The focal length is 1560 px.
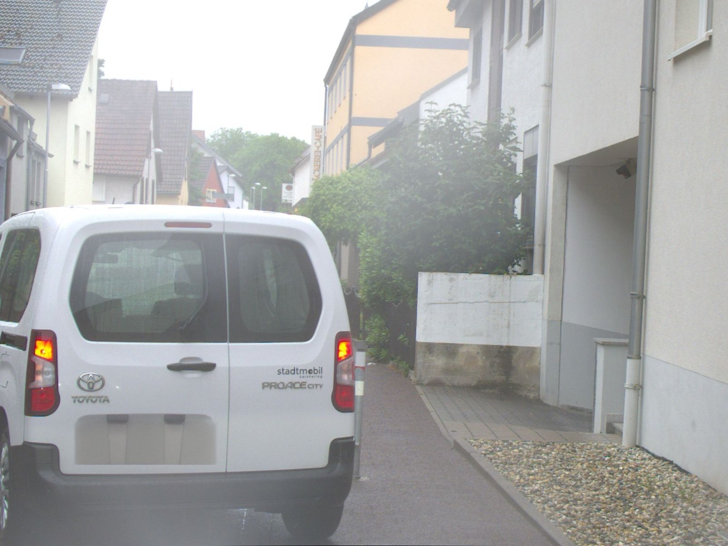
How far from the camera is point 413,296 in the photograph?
21493 millimetres

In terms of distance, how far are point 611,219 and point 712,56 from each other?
7.30 meters

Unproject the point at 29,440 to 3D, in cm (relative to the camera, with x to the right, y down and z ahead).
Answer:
(-159, 79, 740)

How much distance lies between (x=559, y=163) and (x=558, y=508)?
9682 millimetres

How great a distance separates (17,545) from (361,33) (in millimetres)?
50280

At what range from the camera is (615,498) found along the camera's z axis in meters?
10.3

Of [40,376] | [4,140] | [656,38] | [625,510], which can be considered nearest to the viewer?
[40,376]

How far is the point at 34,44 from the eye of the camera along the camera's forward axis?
54620 millimetres

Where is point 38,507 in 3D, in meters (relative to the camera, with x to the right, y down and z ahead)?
(-1.53, 1.10, 7.33)

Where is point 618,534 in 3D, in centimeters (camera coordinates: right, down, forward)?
(142, 145, 872)

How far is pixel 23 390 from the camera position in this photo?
7.49m

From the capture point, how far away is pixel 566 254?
60.2 ft

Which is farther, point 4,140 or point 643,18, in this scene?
point 4,140

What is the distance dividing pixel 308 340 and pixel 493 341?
11152mm

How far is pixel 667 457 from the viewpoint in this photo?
39.9 feet

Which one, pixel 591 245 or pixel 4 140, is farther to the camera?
pixel 4 140

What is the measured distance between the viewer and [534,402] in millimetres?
18501

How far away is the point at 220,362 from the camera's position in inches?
296

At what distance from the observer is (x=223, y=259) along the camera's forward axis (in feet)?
24.7

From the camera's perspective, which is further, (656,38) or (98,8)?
(98,8)

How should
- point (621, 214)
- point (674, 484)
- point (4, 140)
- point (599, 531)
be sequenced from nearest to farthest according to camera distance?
point (599, 531), point (674, 484), point (621, 214), point (4, 140)

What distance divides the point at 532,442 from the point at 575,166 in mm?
5592

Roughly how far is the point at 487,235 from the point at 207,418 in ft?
38.7
